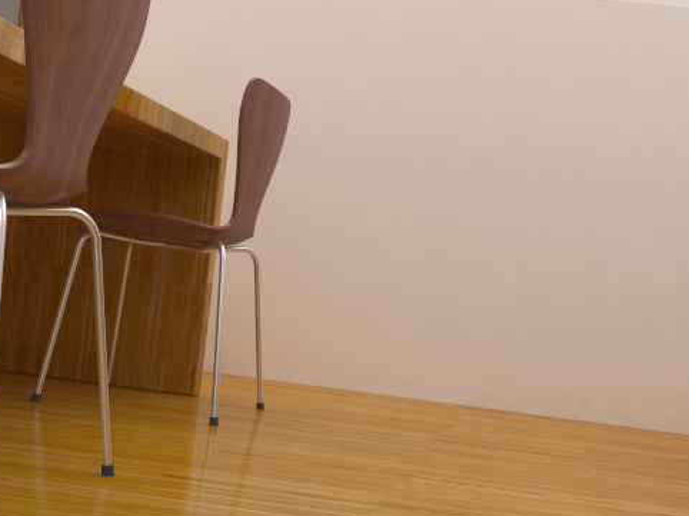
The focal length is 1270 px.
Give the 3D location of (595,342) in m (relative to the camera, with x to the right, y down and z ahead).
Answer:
(0.72, 0.24, 3.61)

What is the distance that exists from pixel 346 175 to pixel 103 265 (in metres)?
0.94

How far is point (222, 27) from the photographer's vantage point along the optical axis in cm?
381

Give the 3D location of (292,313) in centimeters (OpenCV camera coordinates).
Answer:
(-15, 16, 375)

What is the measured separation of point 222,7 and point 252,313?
0.90 metres

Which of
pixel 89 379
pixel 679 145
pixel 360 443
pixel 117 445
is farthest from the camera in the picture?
pixel 679 145

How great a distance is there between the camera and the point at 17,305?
307 cm

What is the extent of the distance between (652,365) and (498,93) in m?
0.90

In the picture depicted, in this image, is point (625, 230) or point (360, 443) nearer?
point (360, 443)

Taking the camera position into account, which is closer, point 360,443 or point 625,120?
point 360,443

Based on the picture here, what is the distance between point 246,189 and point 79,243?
35 centimetres

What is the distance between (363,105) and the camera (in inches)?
147

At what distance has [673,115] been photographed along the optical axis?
3599mm

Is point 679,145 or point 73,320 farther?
point 679,145

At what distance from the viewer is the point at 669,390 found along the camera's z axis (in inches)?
140

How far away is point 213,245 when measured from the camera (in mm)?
2600

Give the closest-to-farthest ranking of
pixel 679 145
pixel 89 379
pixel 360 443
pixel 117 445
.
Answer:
pixel 117 445, pixel 360 443, pixel 89 379, pixel 679 145

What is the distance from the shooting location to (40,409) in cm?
243

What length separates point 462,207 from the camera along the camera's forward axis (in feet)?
12.1

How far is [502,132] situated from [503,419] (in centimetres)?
86

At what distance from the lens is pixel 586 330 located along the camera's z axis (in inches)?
142

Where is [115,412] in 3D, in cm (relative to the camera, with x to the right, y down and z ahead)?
(-45, 30, 251)

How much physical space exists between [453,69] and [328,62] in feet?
1.20
